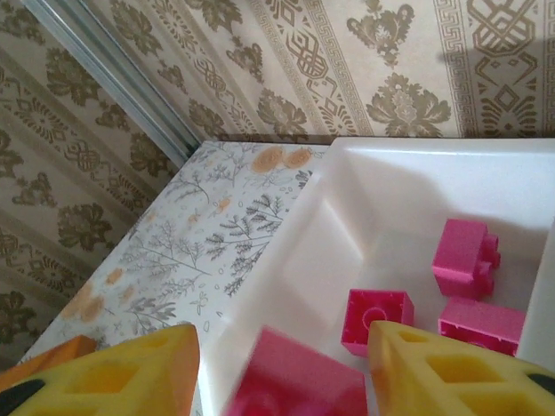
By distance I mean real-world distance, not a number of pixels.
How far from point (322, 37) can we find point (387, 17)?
0.056 meters

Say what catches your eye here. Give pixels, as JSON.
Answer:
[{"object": "blurred pink lego", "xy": [298, 380]}]

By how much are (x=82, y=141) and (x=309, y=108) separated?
12.20 inches

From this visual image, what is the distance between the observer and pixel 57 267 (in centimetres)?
45.4

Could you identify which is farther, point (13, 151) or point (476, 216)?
point (13, 151)

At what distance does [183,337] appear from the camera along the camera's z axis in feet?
0.269

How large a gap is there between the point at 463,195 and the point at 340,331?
0.343 feet

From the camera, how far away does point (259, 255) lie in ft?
0.953

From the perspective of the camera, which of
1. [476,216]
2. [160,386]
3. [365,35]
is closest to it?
[160,386]

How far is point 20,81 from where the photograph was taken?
1.308 ft

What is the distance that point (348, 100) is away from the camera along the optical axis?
0.991 ft

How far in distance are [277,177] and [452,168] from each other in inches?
7.87

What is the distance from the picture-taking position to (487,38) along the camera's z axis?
0.201 metres

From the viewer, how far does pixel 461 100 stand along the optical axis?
0.241m

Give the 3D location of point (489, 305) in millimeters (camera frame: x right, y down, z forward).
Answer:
(93, 43, 151)

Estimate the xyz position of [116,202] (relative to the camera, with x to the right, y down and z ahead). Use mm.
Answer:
(-230, -8, 496)

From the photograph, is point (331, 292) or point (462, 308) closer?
point (462, 308)

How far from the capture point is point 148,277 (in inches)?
13.72
